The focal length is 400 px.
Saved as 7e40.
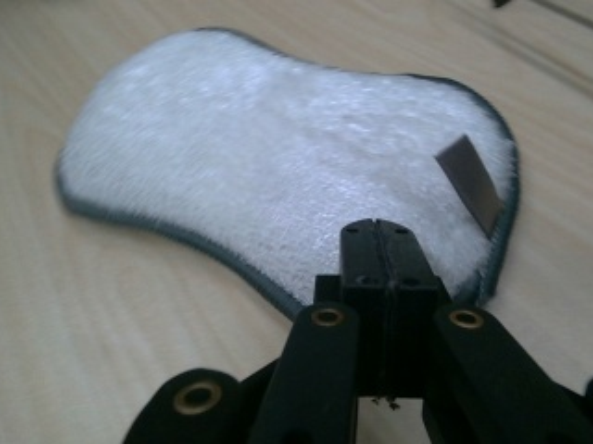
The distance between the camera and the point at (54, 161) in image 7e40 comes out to 17.6 cm.
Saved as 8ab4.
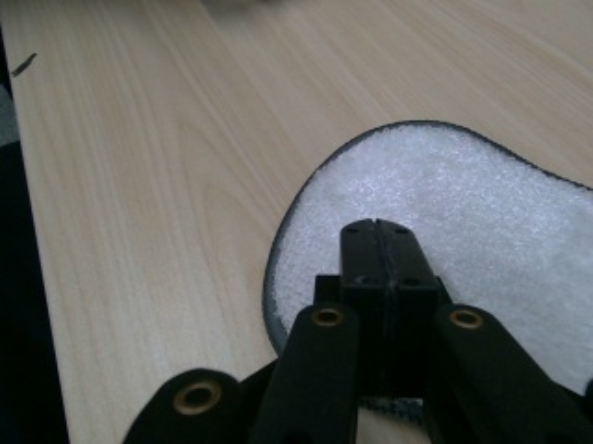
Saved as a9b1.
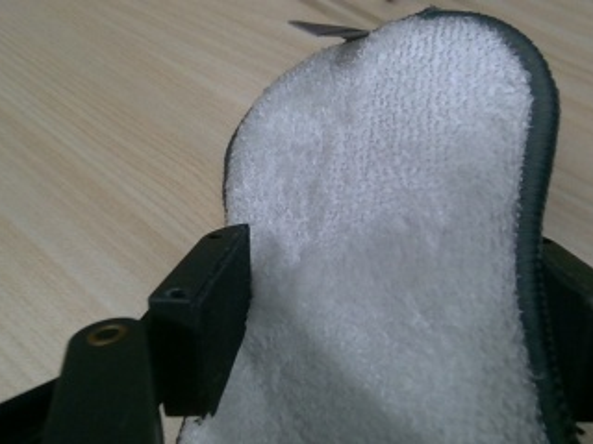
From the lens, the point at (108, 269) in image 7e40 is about 14.5 cm away.
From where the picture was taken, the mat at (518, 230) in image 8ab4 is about 12.9 cm away.
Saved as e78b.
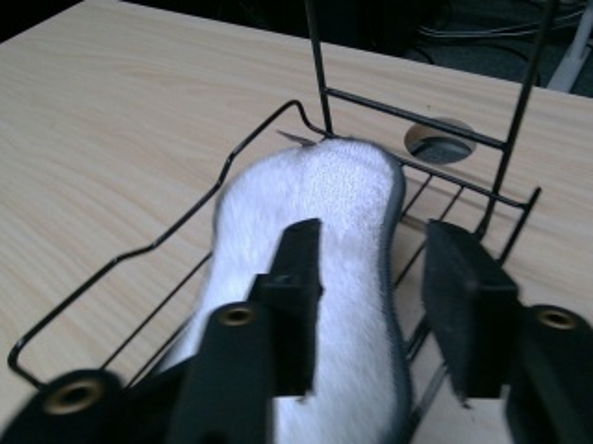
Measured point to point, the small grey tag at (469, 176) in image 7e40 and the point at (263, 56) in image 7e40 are 11.0 cm apart.
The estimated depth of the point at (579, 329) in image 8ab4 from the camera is 11.1 cm.
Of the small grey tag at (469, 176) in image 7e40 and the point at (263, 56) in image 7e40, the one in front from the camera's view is the small grey tag at (469, 176) in image 7e40.
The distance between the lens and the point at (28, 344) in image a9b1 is 13.0 cm.
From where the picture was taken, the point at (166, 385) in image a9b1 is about 7.1 cm away.
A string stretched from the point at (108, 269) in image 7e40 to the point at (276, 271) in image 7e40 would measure 6.0 cm.
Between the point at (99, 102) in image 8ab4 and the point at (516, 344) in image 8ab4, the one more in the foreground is the point at (516, 344) in image 8ab4.
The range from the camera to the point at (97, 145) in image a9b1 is 15.4 cm.
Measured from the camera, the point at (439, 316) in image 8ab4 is 6.8 cm away.
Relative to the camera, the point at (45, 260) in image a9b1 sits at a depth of 14.0 cm.
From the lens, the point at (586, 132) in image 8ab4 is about 14.3 cm away.
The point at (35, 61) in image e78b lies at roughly 47.3 cm from the camera.
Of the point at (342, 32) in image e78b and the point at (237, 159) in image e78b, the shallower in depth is the point at (237, 159) in image e78b.
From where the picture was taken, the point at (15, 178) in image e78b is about 34.1 cm away.
